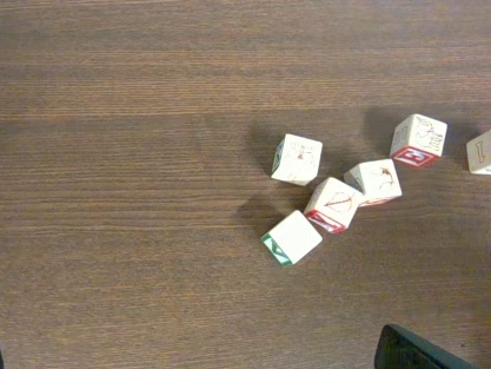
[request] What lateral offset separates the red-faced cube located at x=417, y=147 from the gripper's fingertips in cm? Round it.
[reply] 19 cm to the right, approximately.
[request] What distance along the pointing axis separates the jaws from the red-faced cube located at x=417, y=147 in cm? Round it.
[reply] The red-faced cube located at x=417, y=147: 23 cm.
